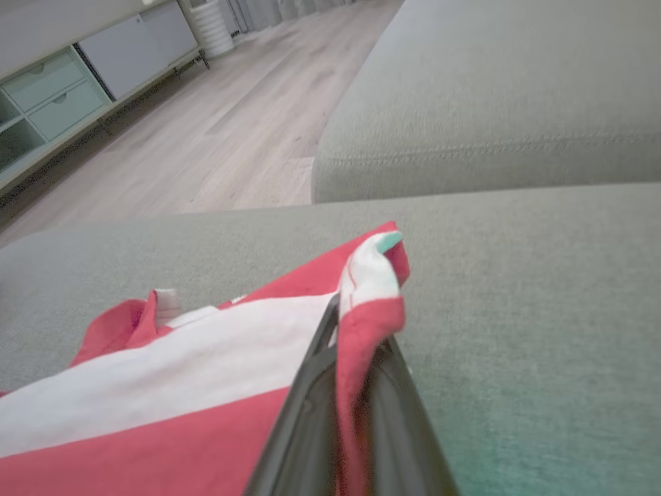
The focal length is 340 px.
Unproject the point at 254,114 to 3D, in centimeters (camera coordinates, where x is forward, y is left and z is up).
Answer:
(167.5, 35.5, 62.7)

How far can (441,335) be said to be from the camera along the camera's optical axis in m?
0.16

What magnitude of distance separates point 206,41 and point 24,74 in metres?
1.44

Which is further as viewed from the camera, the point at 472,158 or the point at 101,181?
the point at 101,181

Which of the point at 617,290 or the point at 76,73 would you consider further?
the point at 76,73

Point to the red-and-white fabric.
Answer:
(363, 304)

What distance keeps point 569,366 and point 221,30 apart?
3.31 m

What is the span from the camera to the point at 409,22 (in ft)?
2.21

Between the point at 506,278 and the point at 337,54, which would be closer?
the point at 506,278

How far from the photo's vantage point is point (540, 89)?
0.35m

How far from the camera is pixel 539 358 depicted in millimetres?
136

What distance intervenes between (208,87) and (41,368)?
2.42 m

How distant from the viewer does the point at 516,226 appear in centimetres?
20.5

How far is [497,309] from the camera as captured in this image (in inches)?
6.30

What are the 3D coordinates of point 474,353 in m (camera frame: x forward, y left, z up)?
(0.146, -0.064, -0.047)

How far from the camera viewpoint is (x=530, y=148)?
0.34 metres

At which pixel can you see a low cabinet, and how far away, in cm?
(12, 117), 164.6 cm

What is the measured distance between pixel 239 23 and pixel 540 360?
3.96 m

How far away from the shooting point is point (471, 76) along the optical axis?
1.345 feet
